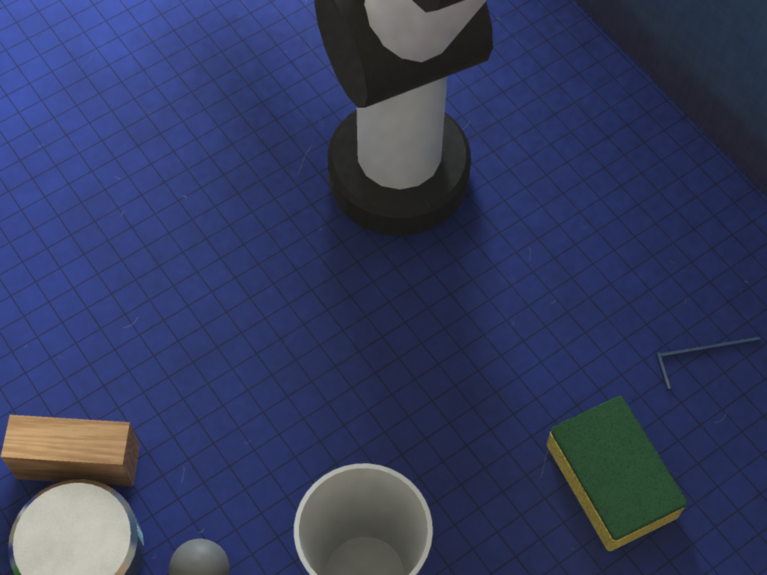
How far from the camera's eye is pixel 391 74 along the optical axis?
84.2cm

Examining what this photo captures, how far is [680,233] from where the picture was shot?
1016 mm

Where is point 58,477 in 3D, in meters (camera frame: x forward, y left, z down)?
(0.912, 0.226, 0.132)

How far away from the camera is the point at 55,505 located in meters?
0.876

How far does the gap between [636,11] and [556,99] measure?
12.2cm

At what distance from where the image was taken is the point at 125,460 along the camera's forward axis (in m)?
0.889

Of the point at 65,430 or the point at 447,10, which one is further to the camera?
the point at 65,430

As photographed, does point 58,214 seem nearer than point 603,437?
No

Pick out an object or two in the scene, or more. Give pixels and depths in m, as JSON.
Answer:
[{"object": "block", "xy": [70, 450], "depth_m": 0.885}, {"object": "sponge", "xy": [616, 472], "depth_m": 0.891}]

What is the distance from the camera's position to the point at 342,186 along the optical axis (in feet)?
3.264

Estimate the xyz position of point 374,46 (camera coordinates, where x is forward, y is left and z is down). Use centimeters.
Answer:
(82.7, 0.6, -15.1)

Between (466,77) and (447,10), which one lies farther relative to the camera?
(466,77)

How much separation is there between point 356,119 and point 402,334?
6.92 inches

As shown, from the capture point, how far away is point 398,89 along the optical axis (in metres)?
0.860

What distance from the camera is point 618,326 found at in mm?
978

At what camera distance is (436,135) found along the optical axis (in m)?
0.952

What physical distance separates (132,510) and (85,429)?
6.7 centimetres

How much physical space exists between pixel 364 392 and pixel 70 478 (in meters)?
0.215
